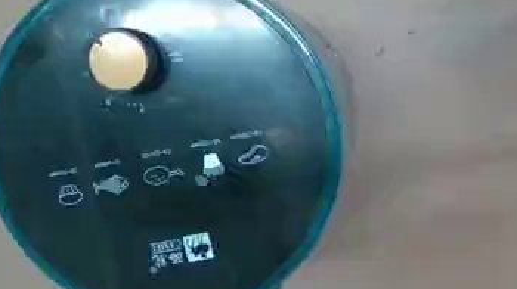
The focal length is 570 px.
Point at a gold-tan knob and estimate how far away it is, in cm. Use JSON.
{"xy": [121, 62], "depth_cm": 30.1}
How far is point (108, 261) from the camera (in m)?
0.340
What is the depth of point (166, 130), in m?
0.326
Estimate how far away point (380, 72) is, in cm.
57.5
